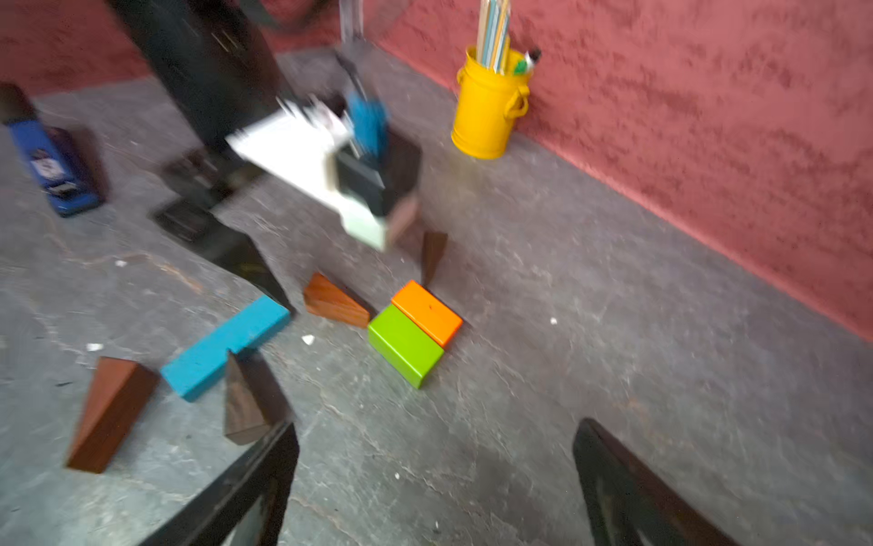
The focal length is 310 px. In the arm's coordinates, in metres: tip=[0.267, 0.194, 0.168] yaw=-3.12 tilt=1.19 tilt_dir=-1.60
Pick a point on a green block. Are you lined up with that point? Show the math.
Green block: at (407, 347)
Going straight down, the gripper lands at: (403, 505)
Gap right in the image ≈ -0.006 m
Gap up in the image ≈ 0.093 m
Image right, in the arm's axes = (cos(yaw), sin(yaw)) = (cos(-3.12), sin(-3.12)) = (-1.000, -0.022)
Image up, in the arm's axes = (-sin(yaw), cos(yaw)) = (0.022, -1.000)
Move = gap right × image right + gap up × image up = -0.006 × (-1.000, -0.022) + 0.093 × (0.022, -1.000) = (0.008, -0.093) m
Goal = tip + move = (0.267, 0.194) + (0.008, -0.093) = (0.275, 0.101) m
Length of the move = √(0.008² + (-0.093)²) = 0.093 m
Lined up (within 0.02 m)? 0.093 ≥ 0.02, so no
